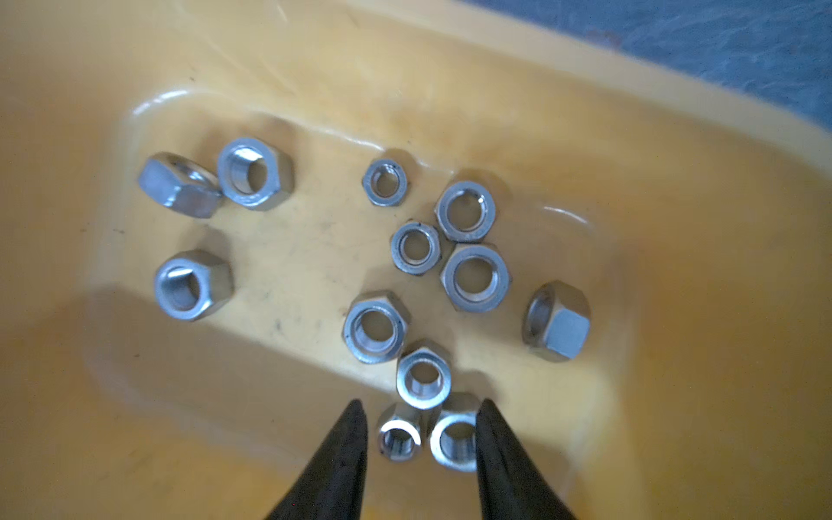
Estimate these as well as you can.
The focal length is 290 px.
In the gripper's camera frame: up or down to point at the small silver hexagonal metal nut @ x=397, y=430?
down
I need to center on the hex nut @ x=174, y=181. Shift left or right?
left
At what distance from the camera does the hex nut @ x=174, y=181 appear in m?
0.099
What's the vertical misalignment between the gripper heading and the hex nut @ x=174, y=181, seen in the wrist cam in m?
up 0.064
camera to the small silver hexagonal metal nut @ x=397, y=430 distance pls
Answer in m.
0.119
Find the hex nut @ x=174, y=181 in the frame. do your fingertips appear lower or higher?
lower
